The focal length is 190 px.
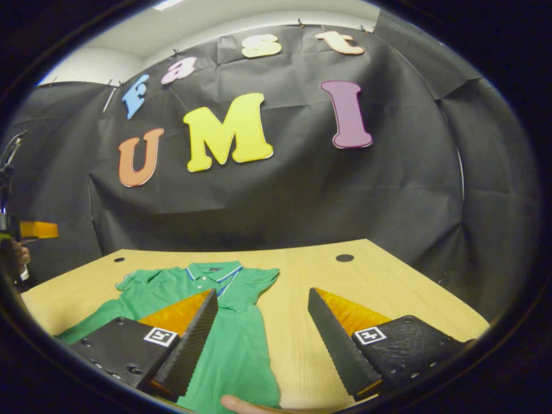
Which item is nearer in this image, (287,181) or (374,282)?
(374,282)

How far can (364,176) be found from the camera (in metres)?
0.60

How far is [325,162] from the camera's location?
608mm

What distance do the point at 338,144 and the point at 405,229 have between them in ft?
1.42

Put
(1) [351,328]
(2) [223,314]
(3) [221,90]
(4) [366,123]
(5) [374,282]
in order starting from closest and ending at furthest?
(1) [351,328] < (2) [223,314] < (5) [374,282] < (4) [366,123] < (3) [221,90]

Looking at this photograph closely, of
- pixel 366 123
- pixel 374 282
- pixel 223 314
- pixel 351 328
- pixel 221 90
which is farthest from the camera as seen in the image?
pixel 221 90

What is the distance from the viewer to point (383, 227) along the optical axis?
24.41 inches

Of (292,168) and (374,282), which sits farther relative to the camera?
(292,168)

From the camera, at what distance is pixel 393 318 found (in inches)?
8.64

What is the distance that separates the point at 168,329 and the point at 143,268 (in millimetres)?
601

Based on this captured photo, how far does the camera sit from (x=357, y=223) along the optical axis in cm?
64.6

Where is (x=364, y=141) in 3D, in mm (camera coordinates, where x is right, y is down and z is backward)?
(319, -265, -563)

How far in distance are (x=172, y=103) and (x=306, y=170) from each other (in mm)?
727

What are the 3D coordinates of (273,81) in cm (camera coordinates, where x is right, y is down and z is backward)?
(0.4, -57.8, -58.2)

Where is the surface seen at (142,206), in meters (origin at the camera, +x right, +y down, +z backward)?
(-0.606, -0.006, -0.683)

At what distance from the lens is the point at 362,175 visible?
0.60 metres

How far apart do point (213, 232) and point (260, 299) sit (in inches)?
16.80

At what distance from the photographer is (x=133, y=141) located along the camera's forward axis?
26.35 inches

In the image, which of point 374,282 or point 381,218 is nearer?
point 374,282

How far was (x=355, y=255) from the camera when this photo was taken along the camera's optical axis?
1.719 ft

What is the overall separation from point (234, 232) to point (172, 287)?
0.36 metres

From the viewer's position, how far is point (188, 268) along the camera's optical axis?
0.48 m

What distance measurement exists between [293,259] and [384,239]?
1.226 feet
